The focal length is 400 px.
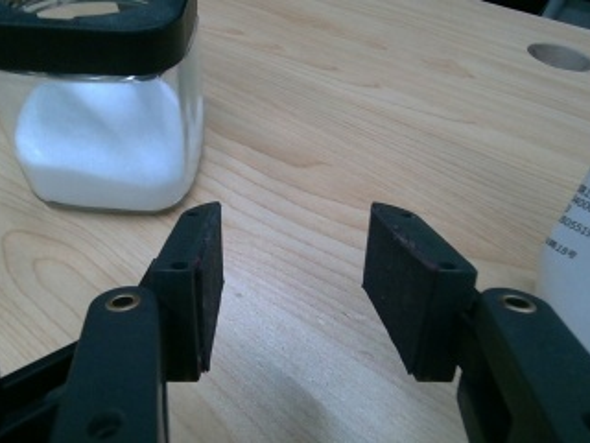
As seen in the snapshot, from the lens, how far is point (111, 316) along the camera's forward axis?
6.4 centimetres

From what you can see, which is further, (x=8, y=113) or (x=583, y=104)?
(x=583, y=104)

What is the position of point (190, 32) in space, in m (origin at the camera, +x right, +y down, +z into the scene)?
(-0.037, -0.067, 0.140)

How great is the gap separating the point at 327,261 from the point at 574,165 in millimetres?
165

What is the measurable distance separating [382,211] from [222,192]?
10.4 cm

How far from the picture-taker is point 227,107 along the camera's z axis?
237 millimetres

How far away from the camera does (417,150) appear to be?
0.228 m

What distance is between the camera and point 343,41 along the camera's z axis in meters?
0.318

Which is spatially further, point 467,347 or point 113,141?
point 113,141

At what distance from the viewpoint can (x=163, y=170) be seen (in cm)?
16.0

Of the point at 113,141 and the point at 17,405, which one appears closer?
the point at 17,405

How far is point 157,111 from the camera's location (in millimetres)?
144

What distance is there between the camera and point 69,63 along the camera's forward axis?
117mm

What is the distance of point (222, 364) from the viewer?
132 millimetres

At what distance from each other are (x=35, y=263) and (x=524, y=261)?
20.3 centimetres

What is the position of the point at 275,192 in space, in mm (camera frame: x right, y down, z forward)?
(-10, -14, 192)

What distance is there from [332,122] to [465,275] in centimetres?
17.8
